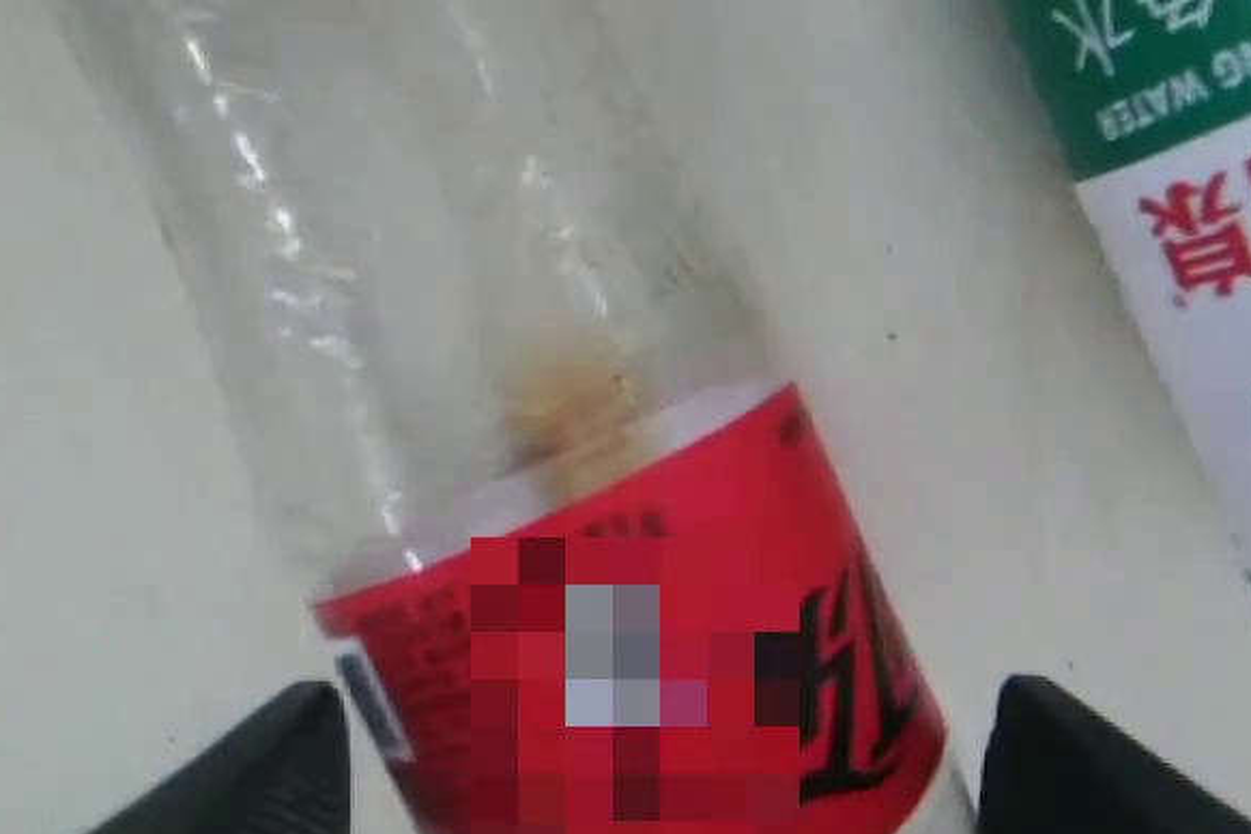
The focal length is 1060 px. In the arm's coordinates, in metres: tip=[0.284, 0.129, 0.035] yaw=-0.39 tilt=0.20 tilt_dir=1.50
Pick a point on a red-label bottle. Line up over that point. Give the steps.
Red-label bottle: at (637, 751)
Spot straight below the gripper: (668, 753)
Gap right in the picture ≈ -0.002 m
Gap up in the picture ≈ 0.009 m
Picture right, in the arm's axes = (cos(yaw), sin(yaw)) = (cos(-0.39), sin(-0.39)) = (0.925, -0.380)
Picture up, in the arm's axes = (-sin(yaw), cos(yaw)) = (0.380, 0.925)
Move = gap right × picture right + gap up × picture up = -0.002 × (0.925, -0.380) + 0.009 × (0.380, 0.925) = (0.002, 0.009) m
New position = tip + move = (0.284, 0.129) + (0.002, 0.009) = (0.286, 0.138) m
Distance to move = √(0.002² + 0.009²) = 0.009 m
Already lined up (within 0.02 m)? 0.009 < 0.02, so yes
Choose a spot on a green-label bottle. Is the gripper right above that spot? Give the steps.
Green-label bottle: at (1237, 323)
Spot straight below the gripper: (668, 753)
Gap right in the picture ≈ 0.057 m
Gap up in the picture ≈ 0.049 m
Picture right, in the arm's axes = (cos(yaw), sin(yaw)) = (cos(-0.39), sin(-0.39)) = (0.925, -0.380)
Picture up, in the arm's axes = (-sin(yaw), cos(yaw)) = (0.380, 0.925)
Move = gap right × picture right + gap up × picture up = 0.057 × (0.925, -0.380) + 0.049 × (0.380, 0.925) = (0.071, 0.024) m
New position = tip + move = (0.284, 0.129) + (0.071, 0.024) = (0.355, 0.153) m
Distance to move = √(0.071² + 0.024²) = 0.075 m
Lined up (within 0.02 m)? 0.075 ≥ 0.02, so no
